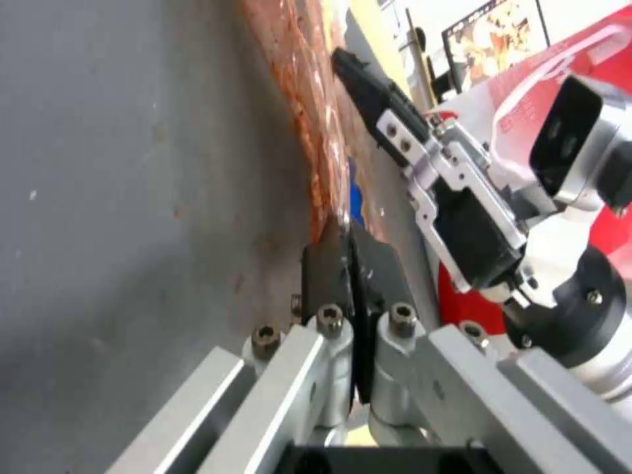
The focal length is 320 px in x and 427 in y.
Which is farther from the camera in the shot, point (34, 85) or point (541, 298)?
point (541, 298)

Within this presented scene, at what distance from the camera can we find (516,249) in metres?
0.156

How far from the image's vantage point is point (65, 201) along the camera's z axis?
8.3 cm

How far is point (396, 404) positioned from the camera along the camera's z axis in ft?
0.322

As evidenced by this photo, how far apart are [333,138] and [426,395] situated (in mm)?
89

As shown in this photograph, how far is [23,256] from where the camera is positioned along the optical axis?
73mm

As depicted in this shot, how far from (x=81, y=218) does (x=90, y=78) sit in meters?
0.035

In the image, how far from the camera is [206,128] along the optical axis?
0.428 feet

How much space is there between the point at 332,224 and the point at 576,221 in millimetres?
129

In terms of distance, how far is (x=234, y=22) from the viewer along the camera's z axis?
0.547 ft

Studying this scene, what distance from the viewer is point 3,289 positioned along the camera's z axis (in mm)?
69

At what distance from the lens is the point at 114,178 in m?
0.096

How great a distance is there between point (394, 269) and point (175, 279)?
77mm

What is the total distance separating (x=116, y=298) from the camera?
88 mm

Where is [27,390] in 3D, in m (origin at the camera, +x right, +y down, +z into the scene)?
(-0.063, 0.025, 0.069)

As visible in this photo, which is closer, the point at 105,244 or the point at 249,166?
the point at 105,244

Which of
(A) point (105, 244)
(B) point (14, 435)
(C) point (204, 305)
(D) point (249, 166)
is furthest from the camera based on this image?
(D) point (249, 166)

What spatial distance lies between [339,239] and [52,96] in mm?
97

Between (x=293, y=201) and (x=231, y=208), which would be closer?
(x=231, y=208)

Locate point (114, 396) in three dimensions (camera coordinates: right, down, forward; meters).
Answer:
(-0.053, 0.031, 0.082)

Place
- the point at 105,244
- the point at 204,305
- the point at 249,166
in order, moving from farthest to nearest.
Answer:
the point at 249,166 → the point at 204,305 → the point at 105,244

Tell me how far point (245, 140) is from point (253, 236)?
3.6 cm

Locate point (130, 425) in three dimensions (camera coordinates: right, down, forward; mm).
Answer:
(-49, 38, 84)
